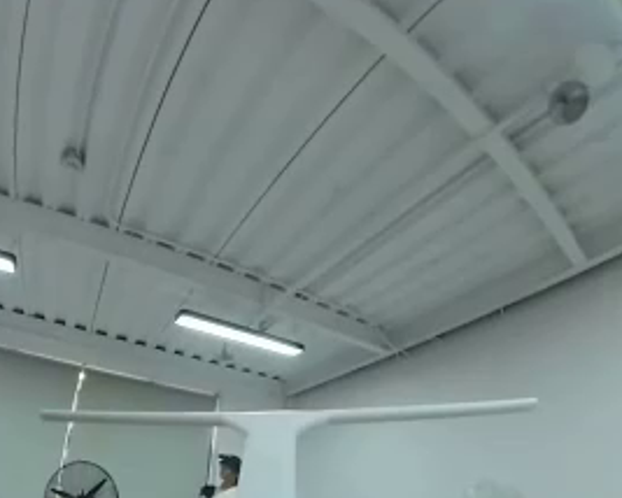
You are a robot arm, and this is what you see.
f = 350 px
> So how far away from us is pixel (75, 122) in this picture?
Around 160.5 cm.
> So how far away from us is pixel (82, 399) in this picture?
Around 304.3 cm.
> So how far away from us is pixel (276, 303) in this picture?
Around 269.9 cm.
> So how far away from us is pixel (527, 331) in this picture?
Around 246.1 cm.
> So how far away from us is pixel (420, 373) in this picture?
Around 303.5 cm.
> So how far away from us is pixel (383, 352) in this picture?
Around 323.2 cm.
